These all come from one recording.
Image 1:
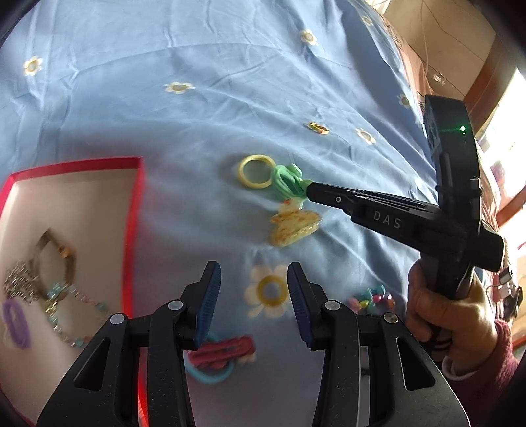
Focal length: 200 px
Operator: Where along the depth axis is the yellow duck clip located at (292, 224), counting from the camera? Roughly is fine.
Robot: 17 cm
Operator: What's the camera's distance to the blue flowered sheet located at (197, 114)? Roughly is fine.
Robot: 23 cm
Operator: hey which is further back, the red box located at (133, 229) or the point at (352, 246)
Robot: The point at (352, 246)
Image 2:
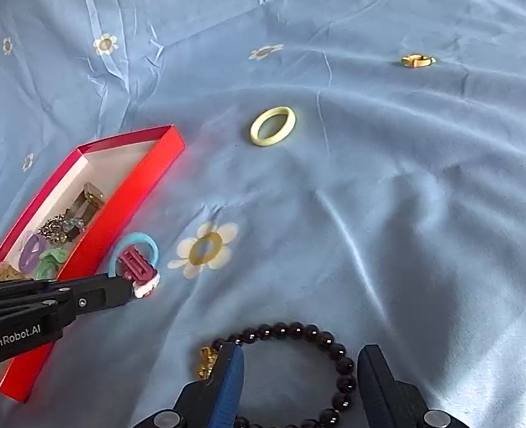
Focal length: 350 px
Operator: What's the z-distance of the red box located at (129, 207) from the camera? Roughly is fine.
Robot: 30 cm
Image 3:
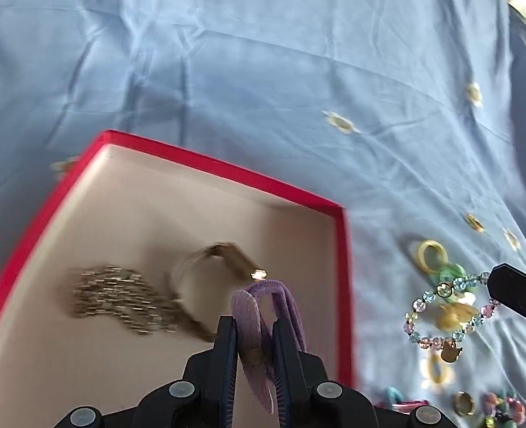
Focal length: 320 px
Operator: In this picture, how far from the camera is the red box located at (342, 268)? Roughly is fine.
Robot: 24 cm
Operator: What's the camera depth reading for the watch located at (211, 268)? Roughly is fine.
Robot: 22 cm
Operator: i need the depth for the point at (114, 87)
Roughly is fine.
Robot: 33 cm
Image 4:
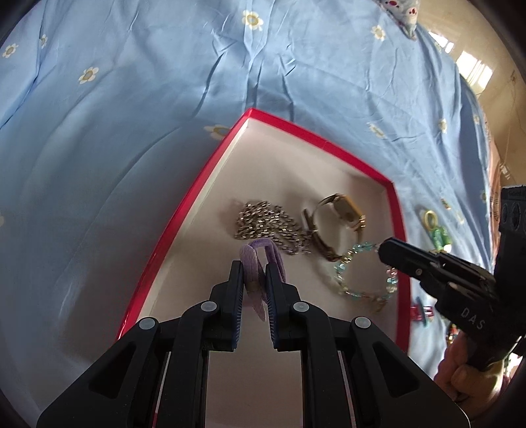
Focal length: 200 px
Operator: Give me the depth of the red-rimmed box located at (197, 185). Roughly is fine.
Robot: 14 cm
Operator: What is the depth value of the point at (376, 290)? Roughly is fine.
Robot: 16 cm
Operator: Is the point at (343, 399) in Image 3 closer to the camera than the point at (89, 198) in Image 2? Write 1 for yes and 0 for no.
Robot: 1
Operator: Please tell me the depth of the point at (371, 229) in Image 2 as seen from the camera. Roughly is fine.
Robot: 17 cm
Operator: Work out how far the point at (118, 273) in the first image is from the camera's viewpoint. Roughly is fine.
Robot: 13 cm
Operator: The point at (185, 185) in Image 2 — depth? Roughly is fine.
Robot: 29 cm
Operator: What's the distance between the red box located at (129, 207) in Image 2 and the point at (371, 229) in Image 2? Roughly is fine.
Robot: 21 cm
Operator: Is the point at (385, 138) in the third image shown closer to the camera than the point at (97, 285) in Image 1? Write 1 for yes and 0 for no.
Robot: 0
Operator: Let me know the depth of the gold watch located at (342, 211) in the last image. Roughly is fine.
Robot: 19 cm
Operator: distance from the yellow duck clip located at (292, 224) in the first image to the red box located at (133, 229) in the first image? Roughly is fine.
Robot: 13 cm
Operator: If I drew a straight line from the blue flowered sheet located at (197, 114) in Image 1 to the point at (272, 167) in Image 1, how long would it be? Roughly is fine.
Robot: 12 cm
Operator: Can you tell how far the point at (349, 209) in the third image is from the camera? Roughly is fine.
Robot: 30 cm
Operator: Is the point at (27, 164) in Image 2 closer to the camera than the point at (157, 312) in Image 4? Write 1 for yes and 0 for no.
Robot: 0
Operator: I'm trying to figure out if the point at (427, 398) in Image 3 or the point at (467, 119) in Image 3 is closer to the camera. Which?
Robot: The point at (427, 398) in Image 3
